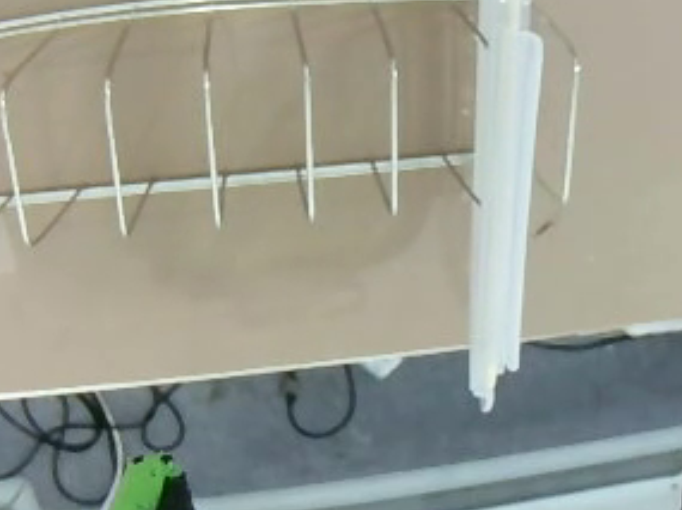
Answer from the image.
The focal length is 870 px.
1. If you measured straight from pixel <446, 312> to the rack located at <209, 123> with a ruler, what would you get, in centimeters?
17.2 centimeters
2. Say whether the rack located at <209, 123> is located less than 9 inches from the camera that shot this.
No
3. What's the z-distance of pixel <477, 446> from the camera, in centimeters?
172.1 centimeters
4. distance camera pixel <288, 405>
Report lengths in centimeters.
162.5 centimeters
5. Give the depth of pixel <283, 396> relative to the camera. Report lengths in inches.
63.5 inches
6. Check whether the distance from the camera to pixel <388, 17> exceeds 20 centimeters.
Yes
